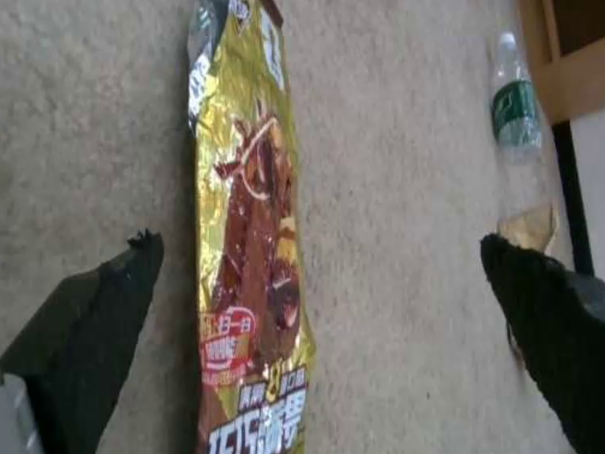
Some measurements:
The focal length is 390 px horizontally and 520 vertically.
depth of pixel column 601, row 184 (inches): 46.9
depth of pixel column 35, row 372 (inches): 2.6
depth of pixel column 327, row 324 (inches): 8.8
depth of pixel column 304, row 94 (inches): 9.4
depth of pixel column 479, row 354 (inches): 16.6
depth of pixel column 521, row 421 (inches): 20.1
